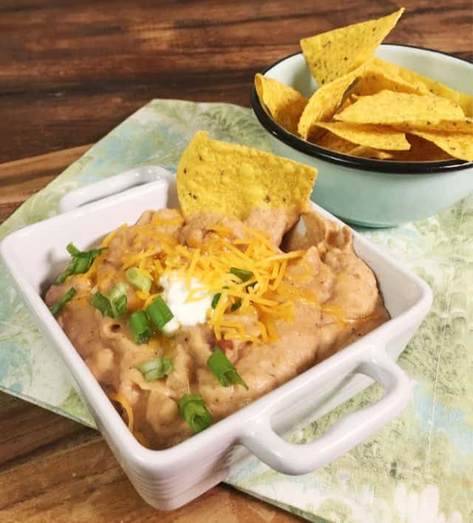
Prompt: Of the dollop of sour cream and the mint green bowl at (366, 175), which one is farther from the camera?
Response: mint green bowl

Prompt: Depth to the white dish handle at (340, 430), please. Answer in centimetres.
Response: 32.1

